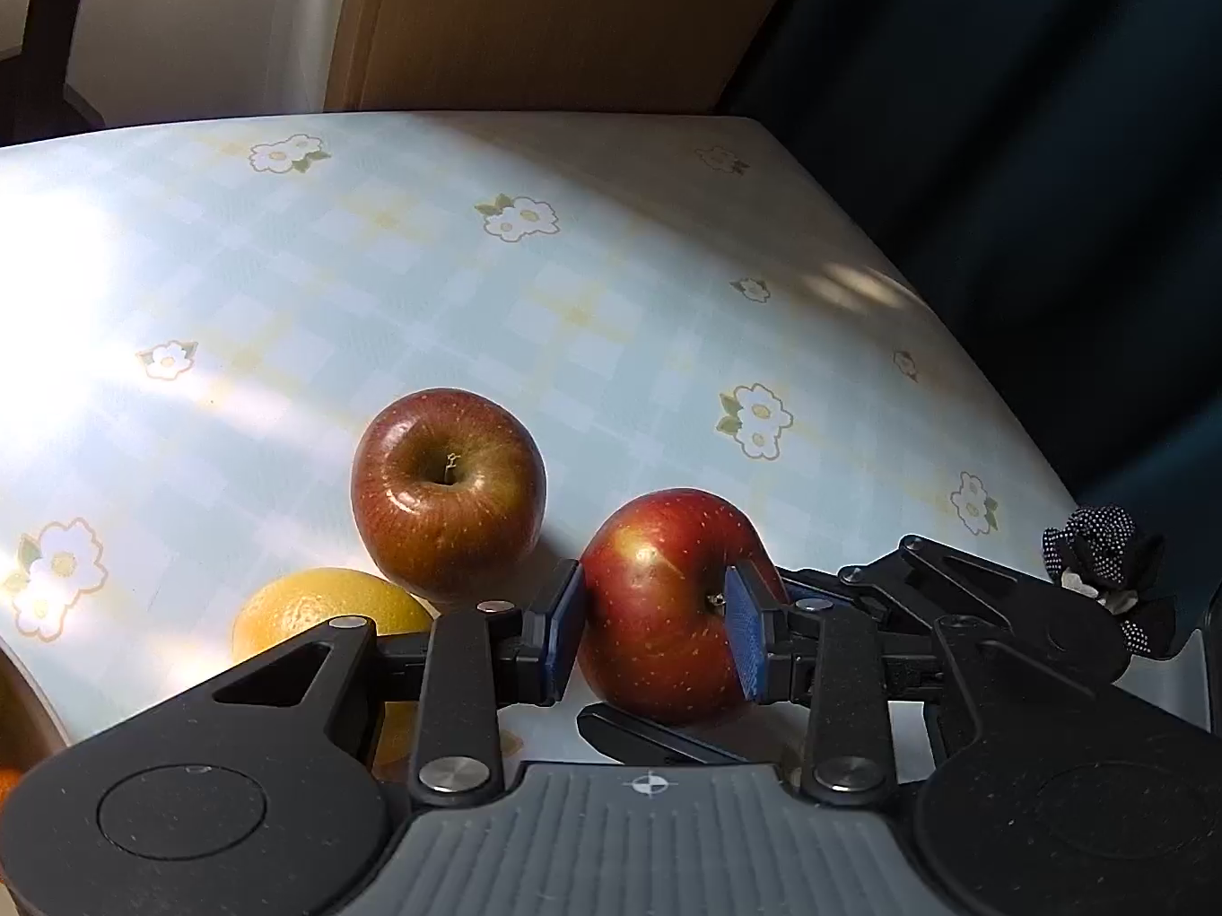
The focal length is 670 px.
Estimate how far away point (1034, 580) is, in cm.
18.5
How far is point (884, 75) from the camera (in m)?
0.47
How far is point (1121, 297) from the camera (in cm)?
38.4
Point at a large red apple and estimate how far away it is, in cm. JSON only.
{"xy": [656, 647], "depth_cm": 14.7}
